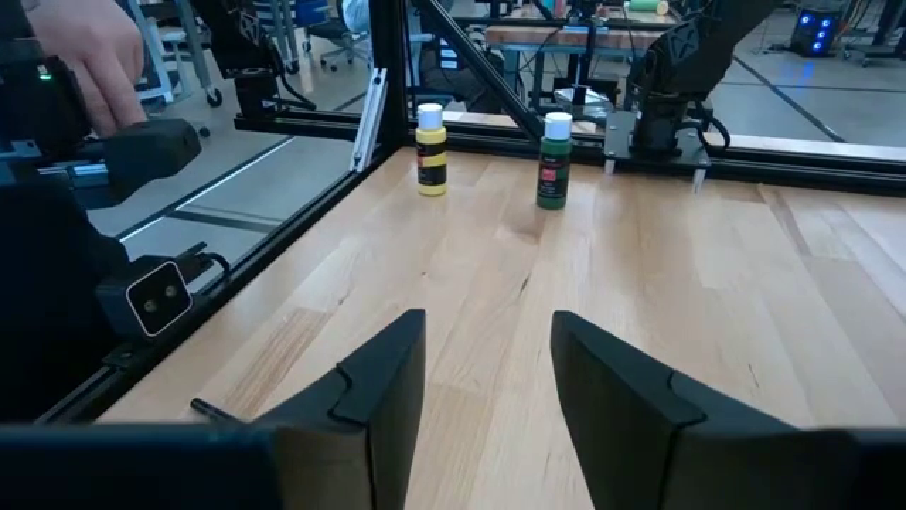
how far ahead along the gripper direction is the yellow bottle near x=431, y=149
Measure in millimetres. No need to be exact.
=> 420 millimeters
The green bottle near x=557, y=160 is to the right of the end effector, true?
=> yes
what's the forward distance to the green bottle near x=557, y=160 from the fingertips along the gripper's pointing direction
Measure in millimetres. No need to be exact.
=> 386 millimeters
Which way should the end effector shift to line up with the yellow bottle near x=431, y=149, left or right?
=> left
